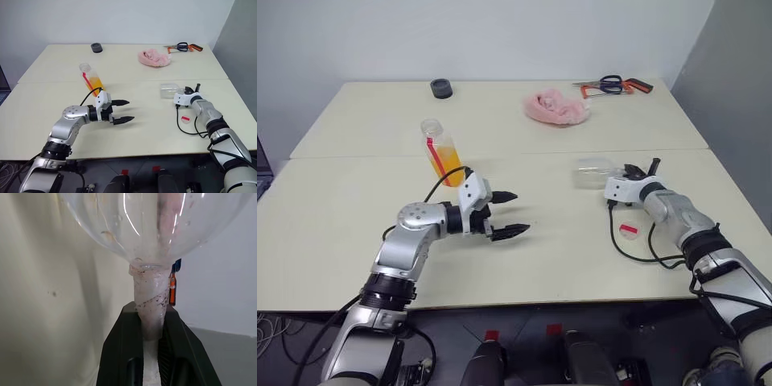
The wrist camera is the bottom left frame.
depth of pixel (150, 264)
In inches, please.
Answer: 2.5 inches from the camera.
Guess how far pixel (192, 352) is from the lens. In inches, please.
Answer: 2.4 inches, roughly.
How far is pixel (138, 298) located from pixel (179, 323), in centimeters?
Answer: About 2.0 centimeters, straight-line.
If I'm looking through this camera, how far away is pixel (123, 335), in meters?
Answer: About 0.063 meters from the camera.
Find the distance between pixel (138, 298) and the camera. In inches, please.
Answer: Approximately 2.7 inches.
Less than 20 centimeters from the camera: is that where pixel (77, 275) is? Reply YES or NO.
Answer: YES
